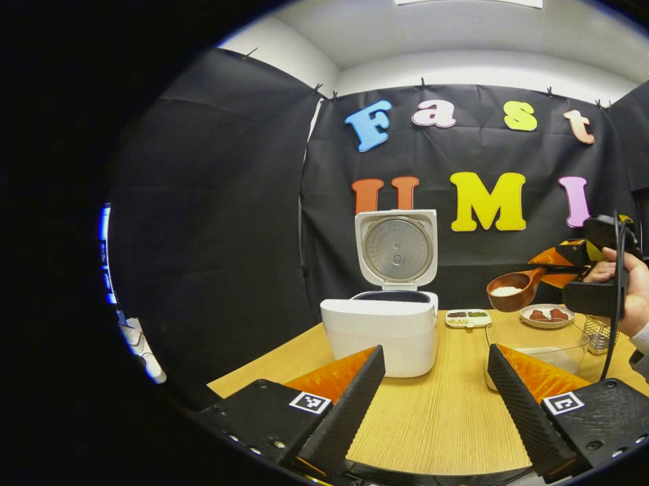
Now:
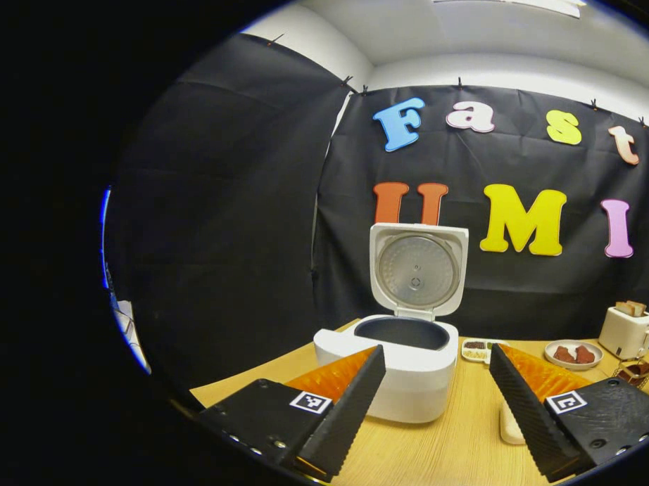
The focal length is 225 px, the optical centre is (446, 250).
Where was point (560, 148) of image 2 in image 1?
[517, 134]
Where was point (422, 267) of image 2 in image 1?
[401, 245]
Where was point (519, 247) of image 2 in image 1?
[486, 226]
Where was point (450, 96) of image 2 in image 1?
[414, 95]
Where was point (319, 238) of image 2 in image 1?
[306, 236]
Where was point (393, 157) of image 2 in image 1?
[367, 157]
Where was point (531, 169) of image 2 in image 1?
[491, 156]
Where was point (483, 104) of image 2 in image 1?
[445, 101]
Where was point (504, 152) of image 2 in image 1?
[466, 144]
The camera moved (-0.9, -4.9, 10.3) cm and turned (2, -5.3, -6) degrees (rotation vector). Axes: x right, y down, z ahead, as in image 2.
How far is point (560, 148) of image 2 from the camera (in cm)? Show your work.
In image 1: (517, 134)
Lens distortion: too large to triangulate
Depth ~ 80.4 cm
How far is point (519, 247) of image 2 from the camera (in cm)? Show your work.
In image 1: (486, 226)
Lens distortion: small
Without the rotation = (486, 226) rotated by (-2, 5.3, 6) degrees = (510, 239)
Disparity in x = 510 - 519 = -9 px, too small to triangulate
Depth ~ 83.9 cm
